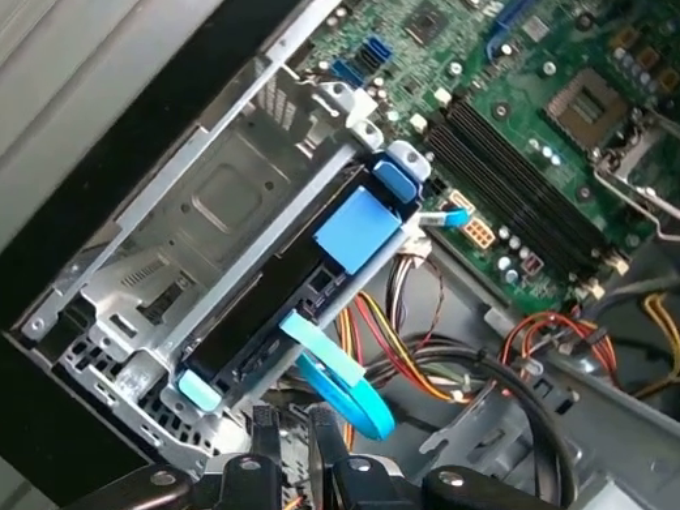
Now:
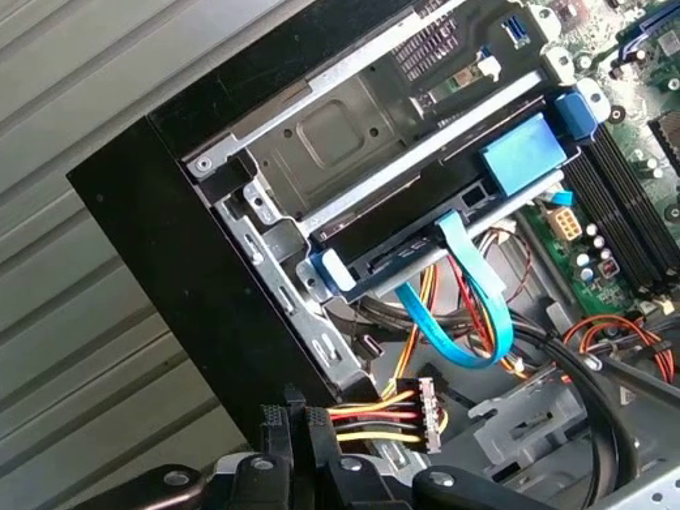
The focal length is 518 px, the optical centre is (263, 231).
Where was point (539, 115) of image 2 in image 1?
[361, 188]
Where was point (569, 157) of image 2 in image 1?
[410, 214]
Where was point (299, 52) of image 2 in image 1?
[93, 200]
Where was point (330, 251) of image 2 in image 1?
[188, 372]
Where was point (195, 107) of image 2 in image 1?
[7, 278]
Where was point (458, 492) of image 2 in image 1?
on the gripper
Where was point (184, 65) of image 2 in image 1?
[70, 166]
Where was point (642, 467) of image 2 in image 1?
[582, 485]
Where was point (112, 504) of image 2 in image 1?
on the gripper
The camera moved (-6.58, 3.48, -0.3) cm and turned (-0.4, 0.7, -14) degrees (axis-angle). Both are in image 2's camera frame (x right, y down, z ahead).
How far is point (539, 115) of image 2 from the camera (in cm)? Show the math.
Match in image 1: (361, 188)
Lens distortion: small
Corrected for the turn = (361, 188) rotated by (0.4, -0.7, 14) degrees = (362, 209)
Disparity in x = 362 - 539 = -177 px
Pixels from centre = 362 - 263 = 99 px
Depth = (focal length · move right - pixels from centre · move ahead) / disparity = (518 · (-6.58) - 99 · (-0.3)) / (-177) = (-3408.44 - (-29.7)) / (-177) = -3378.74 / (-177) = 19.1 cm
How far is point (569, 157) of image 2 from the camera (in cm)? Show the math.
Match in image 1: (410, 214)
Lens distortion: small
Corrected for the turn = (410, 214) rotated by (0.4, -0.7, 14) degrees = (403, 246)
Disparity in x = 403 - 569 = -166 px
Pixels from centre = 403 - 263 = 140 px
Depth = (focal length · move right - pixels from centre · move ahead) / disparity = (518 · (-6.58) - 140 · (-0.3)) / (-166) = (-3408.44 - (-42)) / (-166) = -3366.44 / (-166) = 20.3 cm
